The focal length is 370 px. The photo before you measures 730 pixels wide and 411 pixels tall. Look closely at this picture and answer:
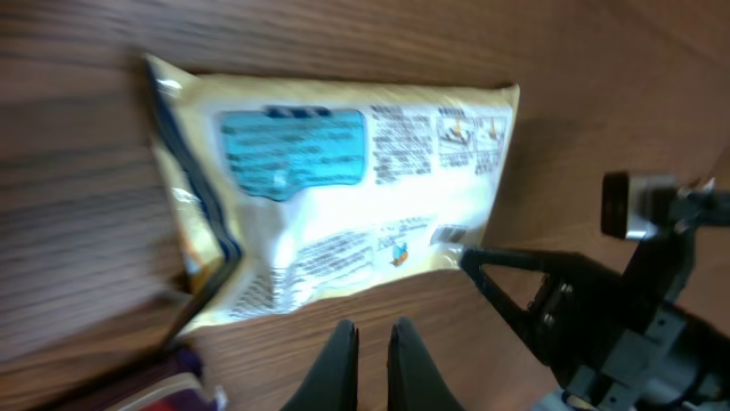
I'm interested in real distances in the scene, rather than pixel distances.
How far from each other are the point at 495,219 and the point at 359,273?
0.160m

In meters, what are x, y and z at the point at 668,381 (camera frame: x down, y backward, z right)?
(0.093, -0.195, 0.161)

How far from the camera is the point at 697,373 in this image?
0.635ft

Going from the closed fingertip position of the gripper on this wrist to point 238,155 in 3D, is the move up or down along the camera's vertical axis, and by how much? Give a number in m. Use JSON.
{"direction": "up", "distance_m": 0.051}

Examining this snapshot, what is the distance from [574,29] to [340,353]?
0.948 ft

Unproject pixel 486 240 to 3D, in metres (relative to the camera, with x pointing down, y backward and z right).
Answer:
(0.029, -0.323, 0.105)

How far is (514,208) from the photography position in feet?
1.075

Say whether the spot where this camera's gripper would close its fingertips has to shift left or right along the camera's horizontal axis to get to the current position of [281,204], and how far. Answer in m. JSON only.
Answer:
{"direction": "left", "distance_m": 0.032}

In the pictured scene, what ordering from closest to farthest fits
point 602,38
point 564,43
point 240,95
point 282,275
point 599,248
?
point 240,95 < point 282,275 < point 564,43 < point 602,38 < point 599,248

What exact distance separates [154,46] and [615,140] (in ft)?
1.376

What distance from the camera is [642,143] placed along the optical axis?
428mm

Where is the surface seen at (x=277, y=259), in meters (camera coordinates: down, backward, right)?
(0.022, -0.153, -0.036)

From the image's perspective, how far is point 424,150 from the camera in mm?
195

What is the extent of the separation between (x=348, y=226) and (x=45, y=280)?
0.413 ft

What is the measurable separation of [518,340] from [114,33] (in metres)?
0.517

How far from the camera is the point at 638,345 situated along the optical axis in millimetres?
182

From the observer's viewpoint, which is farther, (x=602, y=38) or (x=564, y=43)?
(x=602, y=38)

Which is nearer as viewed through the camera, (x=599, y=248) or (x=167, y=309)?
(x=167, y=309)

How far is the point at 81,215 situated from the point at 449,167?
17.8 centimetres

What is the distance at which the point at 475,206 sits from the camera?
0.252 meters

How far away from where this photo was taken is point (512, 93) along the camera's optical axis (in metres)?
0.249

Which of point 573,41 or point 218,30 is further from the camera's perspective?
point 573,41

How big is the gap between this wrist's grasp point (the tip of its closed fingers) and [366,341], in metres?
0.210

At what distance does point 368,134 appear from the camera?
0.166 metres

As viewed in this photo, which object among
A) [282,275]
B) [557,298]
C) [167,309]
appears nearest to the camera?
[282,275]

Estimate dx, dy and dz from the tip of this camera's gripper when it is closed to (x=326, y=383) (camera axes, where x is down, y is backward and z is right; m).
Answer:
(-0.004, 0.032, -0.006)

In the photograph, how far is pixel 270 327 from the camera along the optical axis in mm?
226
